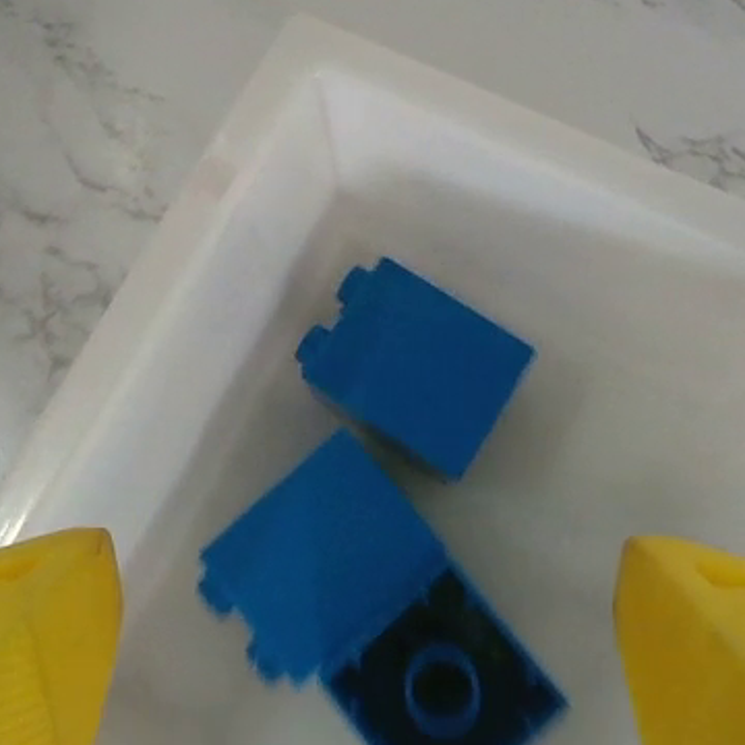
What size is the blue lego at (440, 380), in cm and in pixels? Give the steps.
True span ≈ 3.8 cm
Edges: (340, 318), (498, 416)
Span in pixels = √((498 − 340)² + (416 − 318)²) = 186 px
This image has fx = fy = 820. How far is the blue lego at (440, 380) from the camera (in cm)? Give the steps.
Distance = focal length × true span / span in pixels = 820 × 3.8 / 186 = 16.8 cm
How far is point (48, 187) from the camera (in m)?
0.224
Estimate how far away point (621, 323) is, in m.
0.162
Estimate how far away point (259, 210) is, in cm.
14.3
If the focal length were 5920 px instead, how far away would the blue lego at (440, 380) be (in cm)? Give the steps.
Distance = focal length × true span / span in pixels = 5920 × 3.8 / 186 = 120.9 cm
